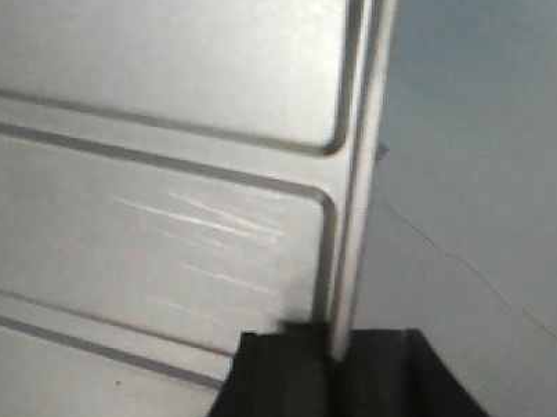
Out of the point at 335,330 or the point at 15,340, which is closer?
the point at 335,330

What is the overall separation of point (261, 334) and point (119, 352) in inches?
1.60

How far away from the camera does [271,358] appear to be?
0.340 ft

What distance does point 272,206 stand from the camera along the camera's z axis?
4.69 inches

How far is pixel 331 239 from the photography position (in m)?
0.121

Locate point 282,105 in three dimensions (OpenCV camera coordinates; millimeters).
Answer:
(1, -18, 118)

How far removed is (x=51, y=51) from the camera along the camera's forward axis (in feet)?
0.405

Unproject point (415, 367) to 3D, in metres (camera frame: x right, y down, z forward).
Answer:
(0.020, 0.024, 0.101)

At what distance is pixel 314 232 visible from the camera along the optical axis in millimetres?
121

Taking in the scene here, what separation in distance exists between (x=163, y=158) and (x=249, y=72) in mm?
22

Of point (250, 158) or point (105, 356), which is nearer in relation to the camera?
point (250, 158)

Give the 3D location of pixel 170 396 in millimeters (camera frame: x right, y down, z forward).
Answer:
(-22, 39, 145)

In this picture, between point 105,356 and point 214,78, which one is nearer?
point 214,78

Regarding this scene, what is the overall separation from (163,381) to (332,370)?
1.96 inches

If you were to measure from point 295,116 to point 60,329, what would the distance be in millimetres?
71

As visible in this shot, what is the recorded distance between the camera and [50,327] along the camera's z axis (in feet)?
0.490

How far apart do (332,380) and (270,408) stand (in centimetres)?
1.5

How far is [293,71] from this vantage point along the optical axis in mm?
115

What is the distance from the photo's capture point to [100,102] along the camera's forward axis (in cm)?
12.2

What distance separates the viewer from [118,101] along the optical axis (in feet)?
0.396

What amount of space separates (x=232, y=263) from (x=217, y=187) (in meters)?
0.015
